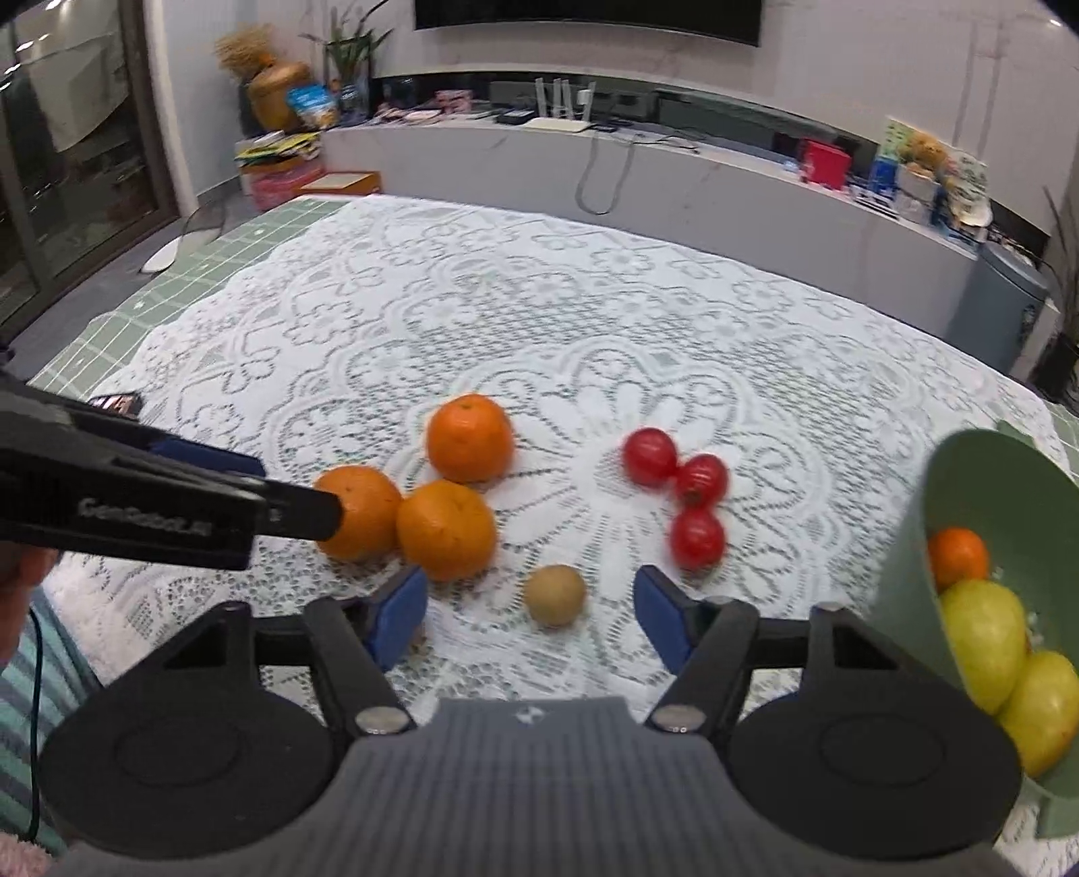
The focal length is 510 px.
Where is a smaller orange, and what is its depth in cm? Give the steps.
Pixel: (369, 498)
Endpoints: (356, 464), (361, 560)
Size in the image = sqrt((361 - 356)^2 + (560 - 464)^2) = 96 px
Actual size: about 4.4 cm
Depth = focal length * actual size / size in the image = 510 * 4.4 / 96 = 23.4 cm
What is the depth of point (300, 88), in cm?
159.2
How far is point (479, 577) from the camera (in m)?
0.230
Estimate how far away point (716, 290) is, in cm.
42.4
